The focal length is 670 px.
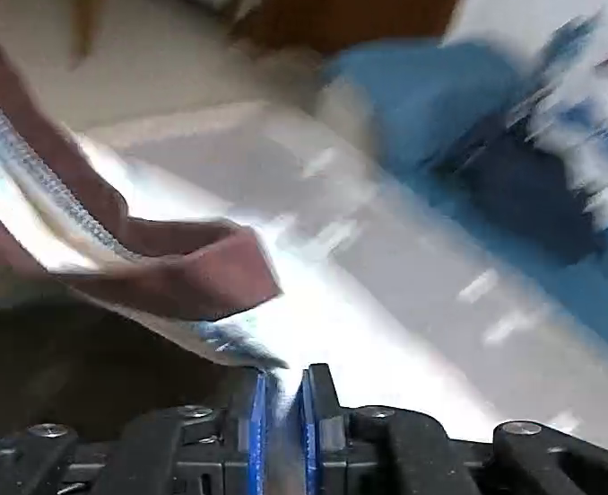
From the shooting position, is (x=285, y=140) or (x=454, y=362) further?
(x=285, y=140)

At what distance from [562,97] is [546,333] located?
1.20 meters

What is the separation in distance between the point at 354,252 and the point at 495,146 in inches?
35.67

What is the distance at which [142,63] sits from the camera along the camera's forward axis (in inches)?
90.10

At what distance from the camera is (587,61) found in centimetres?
158.4

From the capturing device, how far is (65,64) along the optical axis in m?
2.15

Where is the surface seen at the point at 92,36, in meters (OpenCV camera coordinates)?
(-0.737, -0.732, 2.182)

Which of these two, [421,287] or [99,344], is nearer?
[99,344]

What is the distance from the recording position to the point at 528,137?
137.6cm

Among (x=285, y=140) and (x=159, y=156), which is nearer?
(x=159, y=156)

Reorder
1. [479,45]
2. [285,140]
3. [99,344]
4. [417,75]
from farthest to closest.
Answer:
[479,45] → [417,75] → [285,140] → [99,344]

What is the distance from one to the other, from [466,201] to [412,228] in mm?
777

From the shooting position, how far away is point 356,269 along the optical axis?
51.3 centimetres

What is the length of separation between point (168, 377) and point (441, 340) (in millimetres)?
202

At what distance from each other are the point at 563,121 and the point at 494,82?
19.3cm

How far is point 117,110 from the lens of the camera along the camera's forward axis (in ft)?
6.51

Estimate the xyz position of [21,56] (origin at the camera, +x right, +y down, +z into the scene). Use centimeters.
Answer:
(-97.6, -65.3, 210.6)

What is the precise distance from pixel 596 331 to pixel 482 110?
625mm

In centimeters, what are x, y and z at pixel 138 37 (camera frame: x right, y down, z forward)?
(-64.4, -81.4, 247.2)

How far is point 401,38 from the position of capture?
2453mm

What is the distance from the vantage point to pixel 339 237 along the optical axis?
21.28 inches

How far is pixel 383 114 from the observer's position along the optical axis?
51.81 inches

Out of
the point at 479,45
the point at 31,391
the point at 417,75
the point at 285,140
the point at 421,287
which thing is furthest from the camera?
the point at 479,45
